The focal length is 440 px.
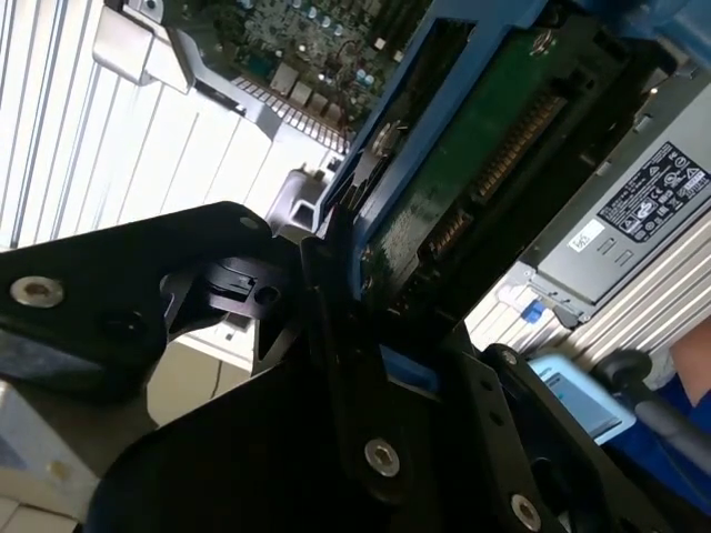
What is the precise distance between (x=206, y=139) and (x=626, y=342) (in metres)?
0.596

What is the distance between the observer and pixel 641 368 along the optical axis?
0.602 meters

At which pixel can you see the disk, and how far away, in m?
[478,146], 0.096 m

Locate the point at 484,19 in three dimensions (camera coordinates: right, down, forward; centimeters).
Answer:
(3.2, -6.1, 10.8)

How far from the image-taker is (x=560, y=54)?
82mm

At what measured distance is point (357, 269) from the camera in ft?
0.404

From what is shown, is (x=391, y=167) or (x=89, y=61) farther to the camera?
(x=89, y=61)

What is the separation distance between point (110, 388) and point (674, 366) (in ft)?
3.113

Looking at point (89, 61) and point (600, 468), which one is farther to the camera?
point (89, 61)

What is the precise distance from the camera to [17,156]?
1.598ft

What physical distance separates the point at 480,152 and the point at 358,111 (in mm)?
358

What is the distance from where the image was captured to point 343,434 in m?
0.068

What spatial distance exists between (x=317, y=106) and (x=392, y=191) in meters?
0.324

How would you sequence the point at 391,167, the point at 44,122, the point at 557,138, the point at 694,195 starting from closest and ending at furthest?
the point at 557,138 → the point at 391,167 → the point at 694,195 → the point at 44,122

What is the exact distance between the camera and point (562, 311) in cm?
38.6

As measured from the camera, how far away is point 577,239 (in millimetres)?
334

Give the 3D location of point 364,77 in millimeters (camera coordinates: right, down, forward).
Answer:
(10, -176, 412)

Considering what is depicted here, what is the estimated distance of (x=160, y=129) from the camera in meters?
0.466
